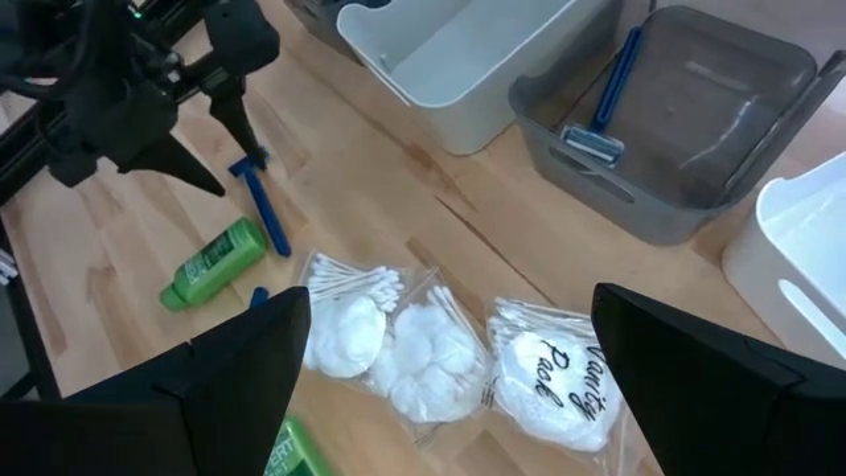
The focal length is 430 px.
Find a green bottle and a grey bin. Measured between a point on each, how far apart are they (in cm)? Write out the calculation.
Green bottle: pixel (235, 249), depth ≈ 35.2 cm
Grey bin: pixel (727, 90), depth ≈ 30.1 cm
Gap in the image plane ≈ 38.5 cm
Depth gap = 35.2 - 30.1 = 5.1 cm
Total distance = √(gap in the image plane² + depth gap²) = √(38.5² + 5.1²) = 38.8 cm
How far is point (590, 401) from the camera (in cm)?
23.9
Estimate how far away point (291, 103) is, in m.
0.424
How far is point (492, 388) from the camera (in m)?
0.253
